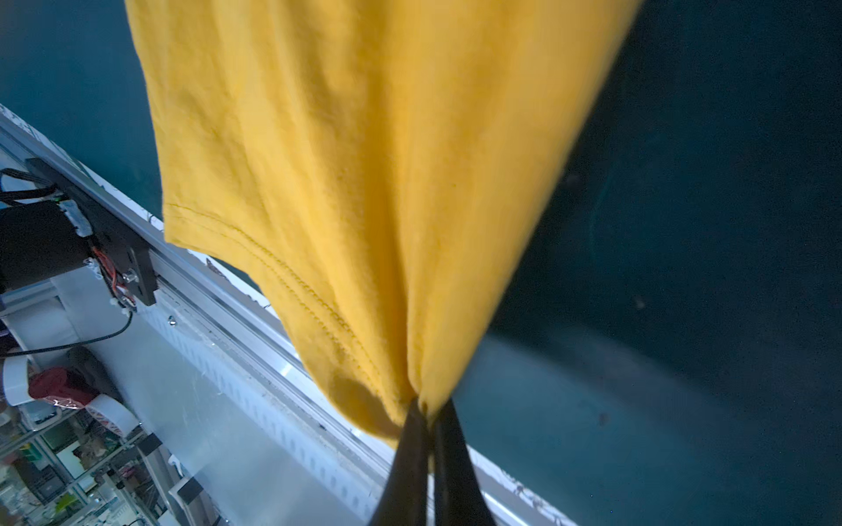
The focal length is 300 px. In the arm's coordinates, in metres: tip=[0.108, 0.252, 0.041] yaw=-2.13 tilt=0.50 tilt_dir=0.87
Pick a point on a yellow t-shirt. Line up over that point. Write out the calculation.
Yellow t-shirt: at (366, 134)
Where the gripper would land: (457, 347)
Offset right in the picture ≈ -0.023 m
Offset up in the picture ≈ 0.079 m
Picture right, in the arm's axes = (cos(yaw), sin(yaw)) = (cos(-2.13), sin(-2.13)) = (-0.531, -0.848)
Picture up, in the arm's axes = (-sin(yaw), cos(yaw)) = (0.848, -0.531)
Move = offset right * picture right + offset up * picture up = -0.023 * (-0.531, -0.848) + 0.079 * (0.848, -0.531) = (0.079, -0.022) m
New position = tip + move = (0.108, 0.252) + (0.079, -0.022) = (0.187, 0.230) m
Distance to move = sqrt(0.079^2 + (-0.022)^2) = 0.082 m
Lined up already (within 0.02 m)? 0.082 >= 0.02, so no
